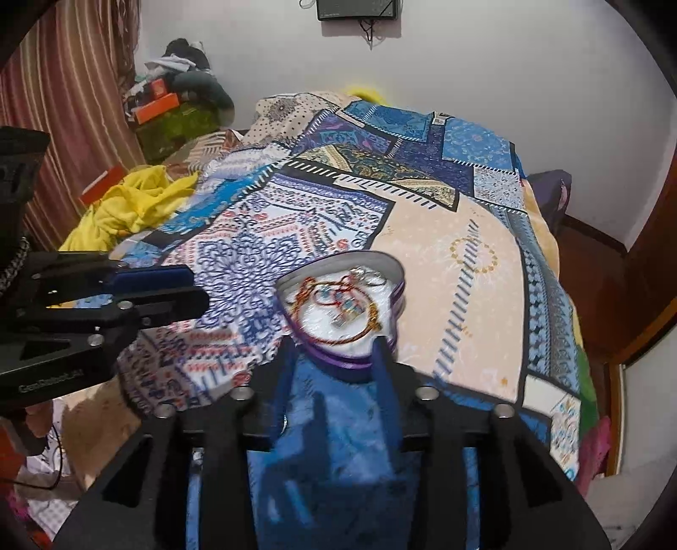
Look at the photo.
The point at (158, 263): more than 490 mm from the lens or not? no
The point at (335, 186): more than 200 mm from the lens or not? yes
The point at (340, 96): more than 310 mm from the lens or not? yes
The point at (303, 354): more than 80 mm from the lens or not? yes
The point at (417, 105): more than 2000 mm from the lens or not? no
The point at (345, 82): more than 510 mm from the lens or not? yes
